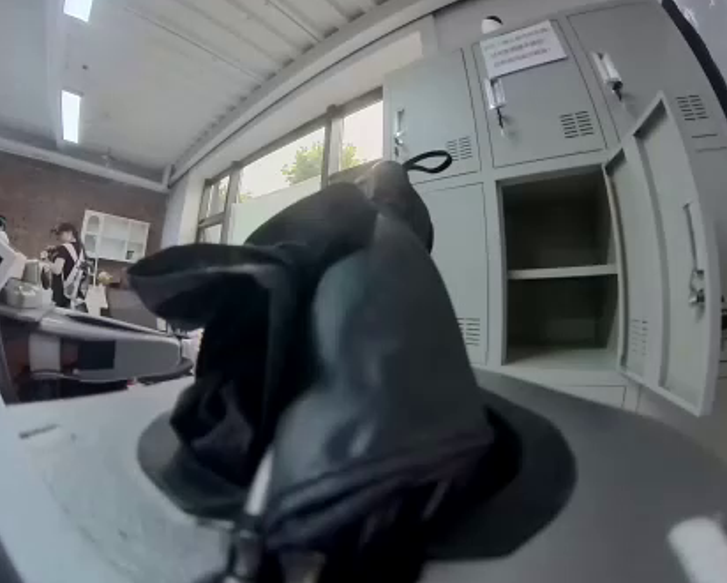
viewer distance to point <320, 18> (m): 1.26
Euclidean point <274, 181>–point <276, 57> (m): 1.20
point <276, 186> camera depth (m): 2.46
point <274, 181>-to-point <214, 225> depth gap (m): 0.67
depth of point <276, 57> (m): 1.62
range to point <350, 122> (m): 1.88
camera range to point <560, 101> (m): 0.44
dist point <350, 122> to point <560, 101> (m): 1.82
